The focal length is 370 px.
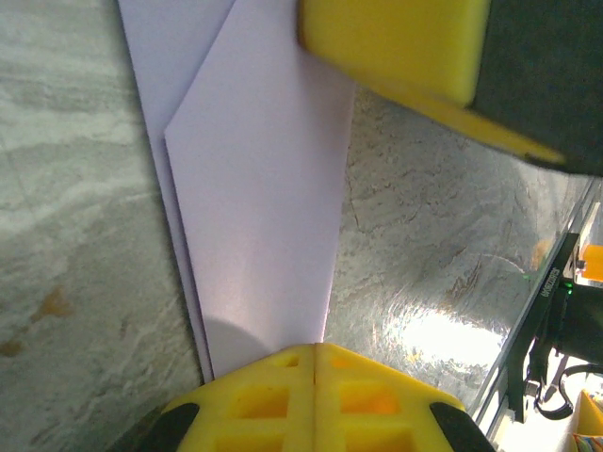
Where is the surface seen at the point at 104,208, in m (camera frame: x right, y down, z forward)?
(-0.032, -0.003, 0.058)

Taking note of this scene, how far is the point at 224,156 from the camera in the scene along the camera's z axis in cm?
7.2

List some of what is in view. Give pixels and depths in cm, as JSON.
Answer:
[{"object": "paper", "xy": [254, 188], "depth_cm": 7.8}]

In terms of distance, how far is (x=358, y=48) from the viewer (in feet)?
0.23

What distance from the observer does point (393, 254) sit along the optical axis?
0.12m

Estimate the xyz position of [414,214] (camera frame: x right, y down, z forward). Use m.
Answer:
(0.038, -0.004, 0.131)

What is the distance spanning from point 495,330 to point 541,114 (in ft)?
0.65

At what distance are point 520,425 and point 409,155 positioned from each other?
297mm

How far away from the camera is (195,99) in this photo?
6.6 centimetres

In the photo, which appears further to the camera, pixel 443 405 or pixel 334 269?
pixel 334 269

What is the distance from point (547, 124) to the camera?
2.42 inches

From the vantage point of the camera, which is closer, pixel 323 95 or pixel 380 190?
pixel 323 95

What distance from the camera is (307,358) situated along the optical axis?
8.1cm

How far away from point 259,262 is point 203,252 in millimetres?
14

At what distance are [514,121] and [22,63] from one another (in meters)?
0.07

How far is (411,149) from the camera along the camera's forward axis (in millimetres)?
125

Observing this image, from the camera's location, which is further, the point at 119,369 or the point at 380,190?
the point at 380,190

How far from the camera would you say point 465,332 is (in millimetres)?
186
